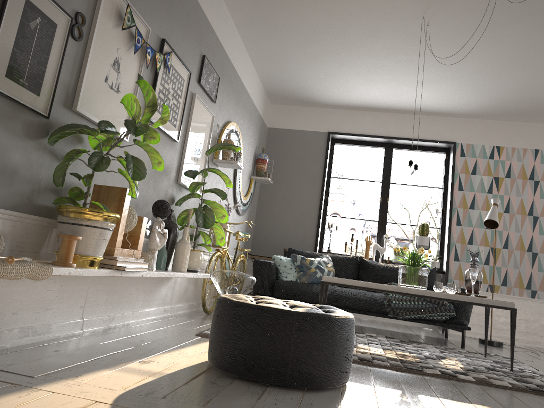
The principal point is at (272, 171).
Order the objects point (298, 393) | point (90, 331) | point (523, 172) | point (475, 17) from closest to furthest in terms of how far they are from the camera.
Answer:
point (298, 393) < point (90, 331) < point (475, 17) < point (523, 172)

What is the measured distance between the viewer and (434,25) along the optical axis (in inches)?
178

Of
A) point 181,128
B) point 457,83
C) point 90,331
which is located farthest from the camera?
point 457,83

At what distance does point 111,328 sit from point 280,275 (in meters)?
2.49

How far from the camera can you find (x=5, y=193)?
204cm

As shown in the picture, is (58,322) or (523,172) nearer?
(58,322)

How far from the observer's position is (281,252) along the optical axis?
6797mm

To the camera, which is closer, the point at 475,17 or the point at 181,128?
the point at 181,128

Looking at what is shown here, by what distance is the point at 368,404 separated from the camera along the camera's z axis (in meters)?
2.01

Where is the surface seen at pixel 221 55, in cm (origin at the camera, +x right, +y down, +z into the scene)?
(-51, -117, 473)

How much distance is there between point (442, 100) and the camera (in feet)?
20.5

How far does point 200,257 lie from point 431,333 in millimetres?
3504

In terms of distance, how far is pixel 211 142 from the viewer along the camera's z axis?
4.70 m

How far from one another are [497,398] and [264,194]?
4.80m

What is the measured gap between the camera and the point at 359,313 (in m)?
4.84

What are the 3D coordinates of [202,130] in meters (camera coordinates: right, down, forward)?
(-0.64, -0.38, 4.34)

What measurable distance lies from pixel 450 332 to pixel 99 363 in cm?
530

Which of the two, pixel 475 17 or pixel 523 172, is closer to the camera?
pixel 475 17

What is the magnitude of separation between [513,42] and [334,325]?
3800mm

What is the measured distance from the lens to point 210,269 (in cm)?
508

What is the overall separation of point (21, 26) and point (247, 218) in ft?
15.6

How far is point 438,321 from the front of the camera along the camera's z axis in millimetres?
4730

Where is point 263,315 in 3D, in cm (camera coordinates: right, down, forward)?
(-4, 64, 211)
